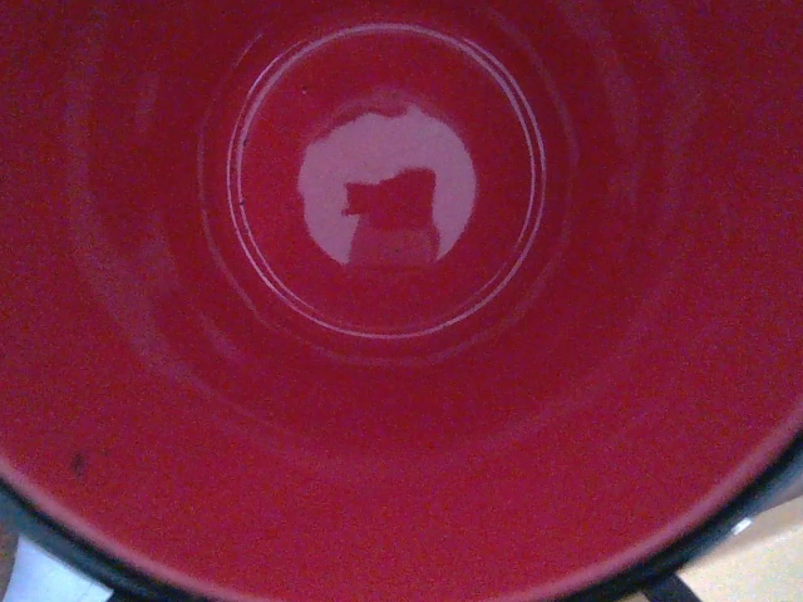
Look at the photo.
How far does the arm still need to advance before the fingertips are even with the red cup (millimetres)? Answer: 47mm along the approach axis.
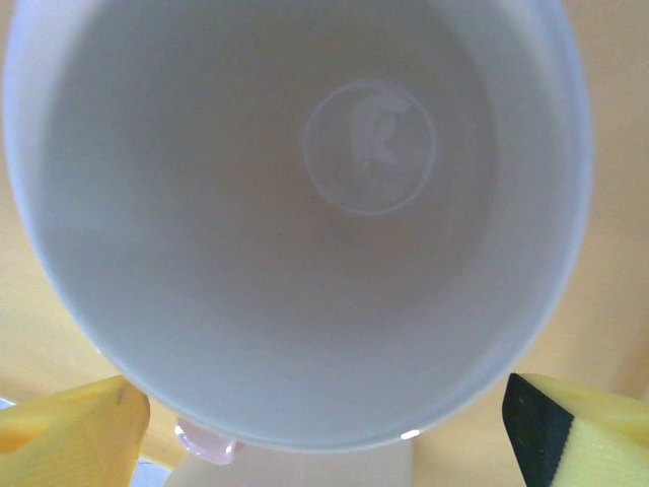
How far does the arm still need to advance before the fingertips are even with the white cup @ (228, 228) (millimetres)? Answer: 26mm along the approach axis.
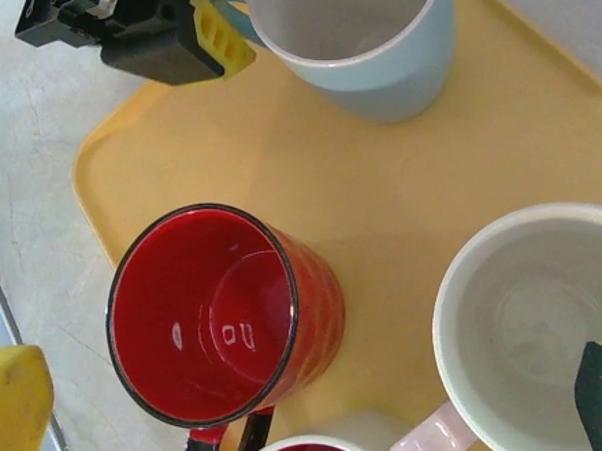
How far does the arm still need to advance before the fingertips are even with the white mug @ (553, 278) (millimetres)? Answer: 130mm along the approach axis.
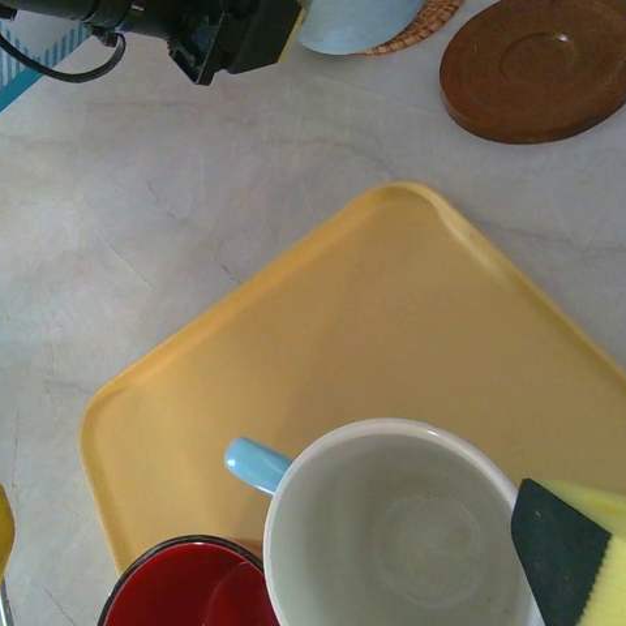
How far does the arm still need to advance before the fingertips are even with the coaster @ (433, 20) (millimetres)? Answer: 337mm along the approach axis.
